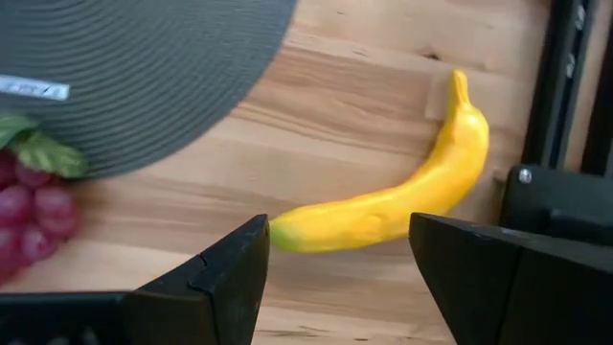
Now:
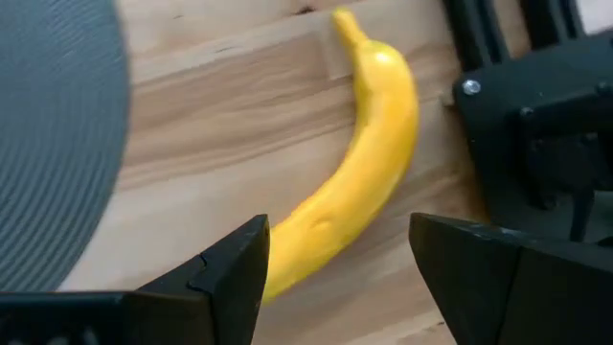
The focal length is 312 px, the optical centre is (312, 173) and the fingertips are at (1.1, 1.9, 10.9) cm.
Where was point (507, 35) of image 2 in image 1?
[568, 151]
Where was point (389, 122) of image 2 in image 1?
[457, 170]
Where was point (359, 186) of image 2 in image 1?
[414, 204]
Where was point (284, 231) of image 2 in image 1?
[343, 209]
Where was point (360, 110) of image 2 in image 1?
[436, 150]
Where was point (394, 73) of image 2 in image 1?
[476, 137]
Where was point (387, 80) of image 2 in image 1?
[469, 139]
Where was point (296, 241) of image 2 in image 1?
[349, 220]
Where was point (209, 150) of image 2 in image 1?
[311, 121]
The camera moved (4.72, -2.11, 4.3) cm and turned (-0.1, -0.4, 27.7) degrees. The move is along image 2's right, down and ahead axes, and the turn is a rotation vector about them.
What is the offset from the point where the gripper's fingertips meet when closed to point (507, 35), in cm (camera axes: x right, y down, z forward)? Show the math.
In image 1: (568, 151)
Lens distortion: small
Without the rotation = (568, 151) rotated by (0.1, 0.4, -27.7) degrees = (532, 33)
Disparity in x = 532 - 507 = 25 px
Pixels from centre = 532 - 312 = 220 px
Depth = (focal length × move right - pixels from centre × move ahead) / disparity = (312 × 4.72 - 220 × 4.3) / 25 = (1472.64 - 946) / 25 = 526.64 / 25 = 21.1 cm
Right of the camera ≈ 13.4 cm
Down from the camera ≈ -9.4 cm
Offset = (right, down, depth) - fingertips = (13.4, -9.4, 21.1) - (1.1, 1.9, 10.9) = (12.3, -11.3, 10.2) cm
Between the fingers? no
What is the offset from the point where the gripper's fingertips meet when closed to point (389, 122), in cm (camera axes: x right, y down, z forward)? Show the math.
In image 1: (457, 170)
Lens distortion: small
Without the rotation = (457, 170) rotated by (0.1, 0.4, -27.7) degrees = (441, 102)
Disparity in x = 441 - 389 = 52 px
Pixels from centre = 441 - 312 = 129 px
Depth = (focal length × move right - pixels from centre × move ahead) / disparity = (312 × 4.72 - 129 × 4.3) / 52 = (1472.64 - 554.7) / 52 = 917.94 / 52 = 17.7 cm
Right of the camera = (x - centre x) × depth / focal length = (389 - 312) × 17.7 / 312 = 4.4 cm
Down from the camera = (y - centre y) × depth / focal length = (122 - 173) × 17.7 / 312 = -2.9 cm
Offset = (right, down, depth) - fingertips = (4.4, -2.9, 17.7) - (1.1, 1.9, 10.9) = (3.3, -4.8, 6.8) cm
Between the fingers? no
